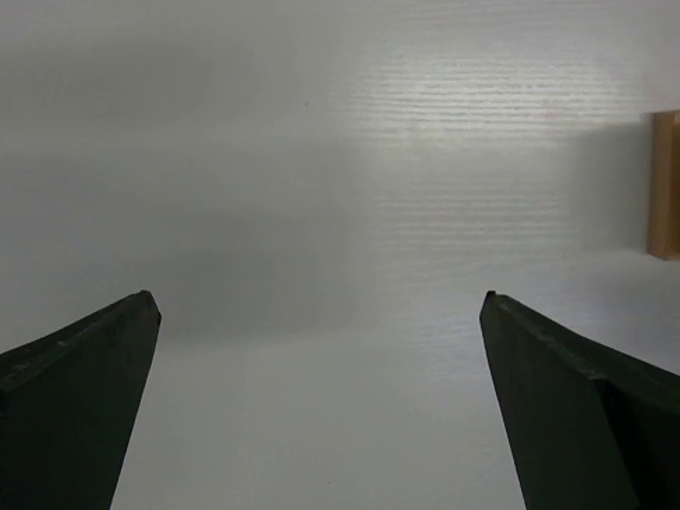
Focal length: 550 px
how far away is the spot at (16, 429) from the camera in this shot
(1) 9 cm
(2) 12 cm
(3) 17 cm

1

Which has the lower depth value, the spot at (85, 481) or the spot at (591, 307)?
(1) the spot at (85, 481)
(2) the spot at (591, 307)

1

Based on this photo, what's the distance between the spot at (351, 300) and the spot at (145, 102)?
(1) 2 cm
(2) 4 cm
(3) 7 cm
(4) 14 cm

4

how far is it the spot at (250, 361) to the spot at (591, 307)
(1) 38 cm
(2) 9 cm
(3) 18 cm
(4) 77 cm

3

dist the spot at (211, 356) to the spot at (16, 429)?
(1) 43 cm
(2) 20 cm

2

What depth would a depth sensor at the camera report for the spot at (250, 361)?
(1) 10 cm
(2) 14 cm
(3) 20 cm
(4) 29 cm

4

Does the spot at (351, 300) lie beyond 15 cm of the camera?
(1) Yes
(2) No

1

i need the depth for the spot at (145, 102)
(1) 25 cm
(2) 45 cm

1

